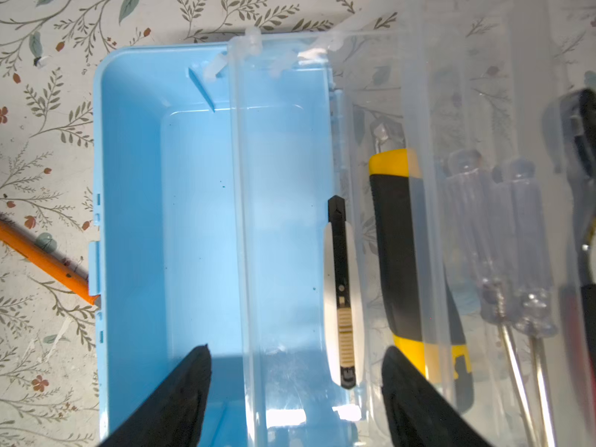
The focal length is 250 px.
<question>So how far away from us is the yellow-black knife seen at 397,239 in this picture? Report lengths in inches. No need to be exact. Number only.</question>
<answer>6</answer>
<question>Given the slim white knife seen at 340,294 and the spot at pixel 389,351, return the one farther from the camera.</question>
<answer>slim white knife seen at 340,294</answer>
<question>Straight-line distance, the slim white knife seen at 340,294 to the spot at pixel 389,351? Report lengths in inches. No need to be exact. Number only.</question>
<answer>2</answer>
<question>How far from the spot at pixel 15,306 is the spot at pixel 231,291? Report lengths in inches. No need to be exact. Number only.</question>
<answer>8</answer>
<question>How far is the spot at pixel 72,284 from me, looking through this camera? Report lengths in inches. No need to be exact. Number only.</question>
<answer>9</answer>
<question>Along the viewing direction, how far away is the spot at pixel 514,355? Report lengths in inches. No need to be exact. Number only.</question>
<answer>4</answer>
